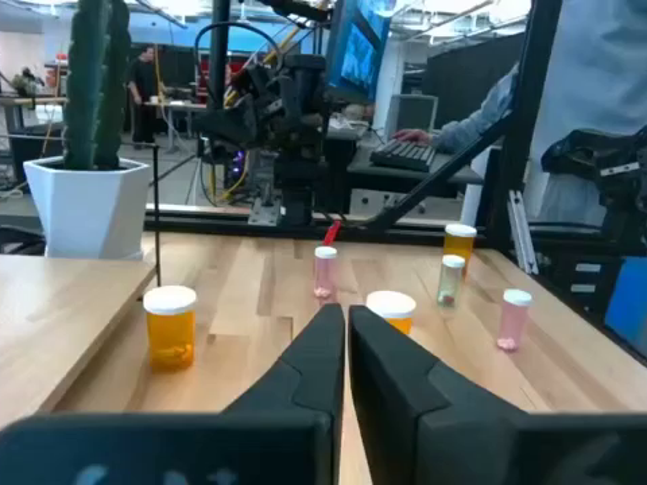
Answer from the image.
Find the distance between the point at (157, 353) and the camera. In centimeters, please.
37.9
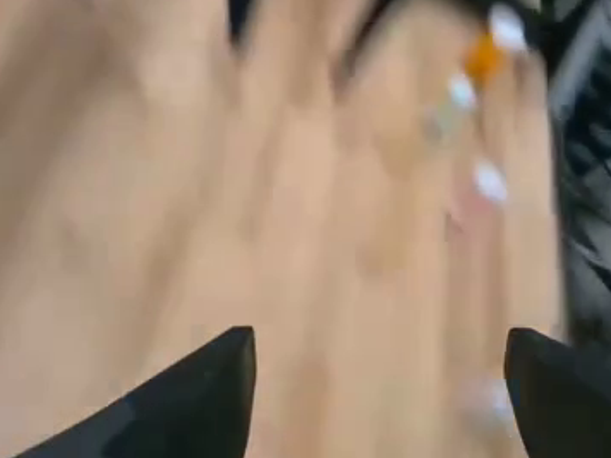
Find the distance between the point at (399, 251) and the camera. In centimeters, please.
50.2
